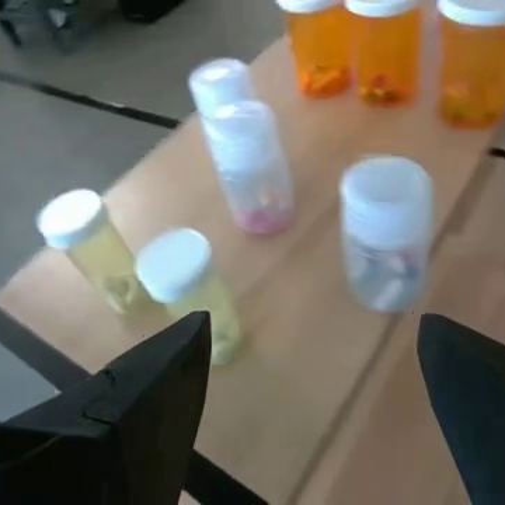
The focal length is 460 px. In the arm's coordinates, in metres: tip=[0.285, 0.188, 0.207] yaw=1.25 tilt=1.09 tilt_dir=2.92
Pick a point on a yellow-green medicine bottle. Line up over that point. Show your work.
Yellow-green medicine bottle: pixel (174, 265)
Going straight down, the gripper lands at: (351, 448)
Gap right in the image ~ -0.050 m
Gap up in the image ~ 0.042 m
Image right, in the arm's axes = (cos(yaw), sin(yaw)) = (cos(1.25), sin(1.25)) = (0.315, 0.949)
Image up, in the arm's axes = (-sin(yaw), cos(yaw)) = (-0.949, 0.315)
Move = gap right * image right + gap up * image up = -0.050 * (0.315, 0.949) + 0.042 * (-0.949, 0.315) = (-0.056, -0.034) m
Target = tip + move = (0.285, 0.188) + (-0.056, -0.034) = (0.229, 0.154) m
Length of the move = sqrt((-0.056)**2 + (-0.034)**2) = 0.066 m
Lined up before the move (within 0.02 m)? 0.066 >= 0.02, so no
